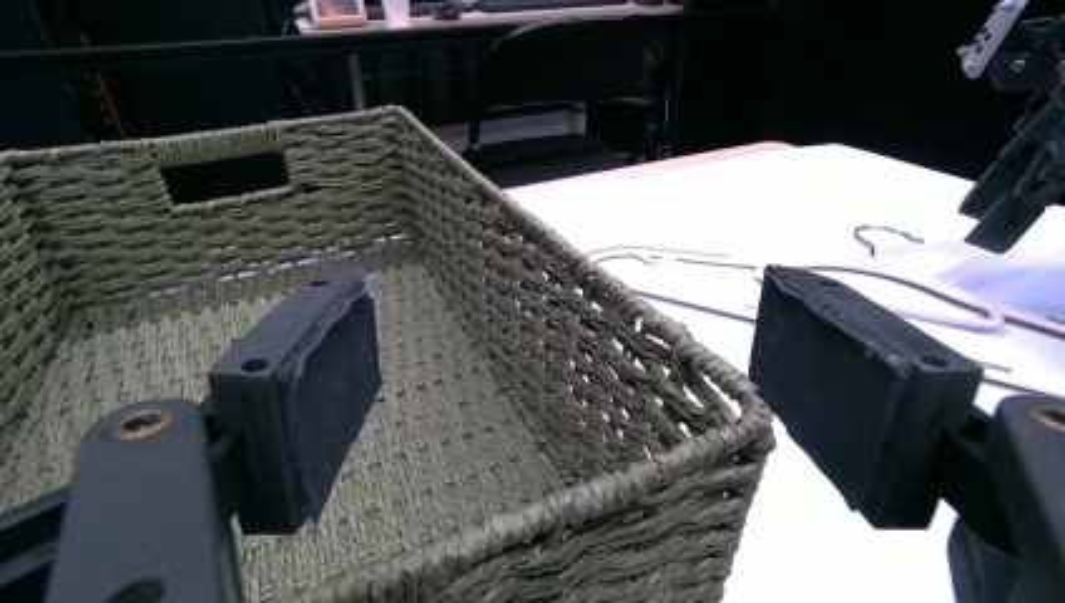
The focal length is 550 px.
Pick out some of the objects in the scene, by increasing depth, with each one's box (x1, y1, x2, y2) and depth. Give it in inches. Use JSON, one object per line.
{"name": "green woven basket", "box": [0, 108, 774, 600], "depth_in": 11.0}
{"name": "wire clothes hanger", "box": [588, 246, 1065, 397], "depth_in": 14.5}
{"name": "black folding chair", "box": [465, 18, 676, 186], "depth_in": 45.5}

